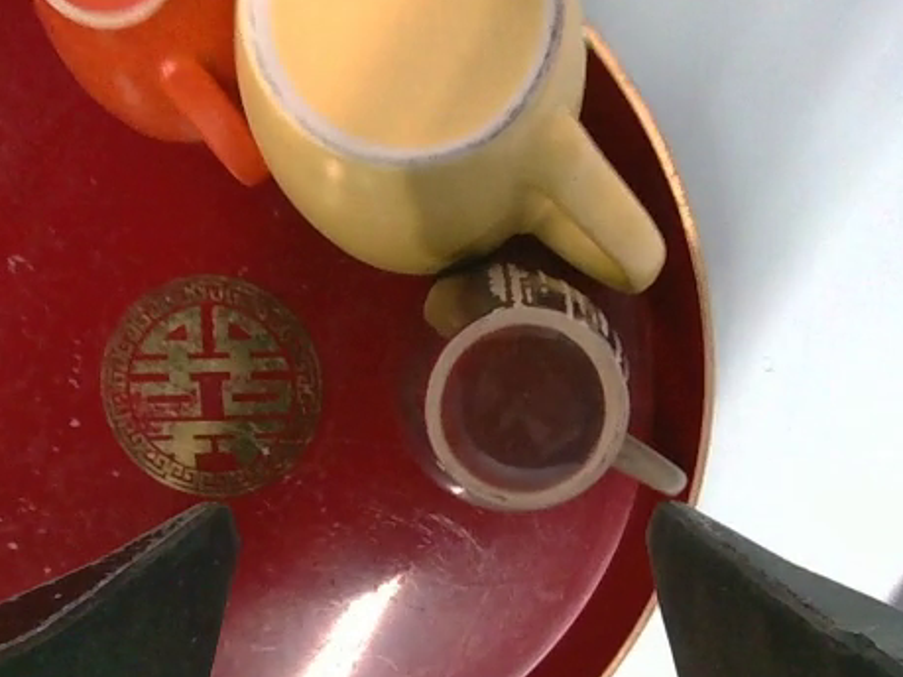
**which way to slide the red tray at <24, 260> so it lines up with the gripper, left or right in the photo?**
right

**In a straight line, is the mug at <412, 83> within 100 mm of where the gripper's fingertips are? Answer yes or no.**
Yes

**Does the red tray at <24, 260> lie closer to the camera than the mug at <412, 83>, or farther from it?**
farther

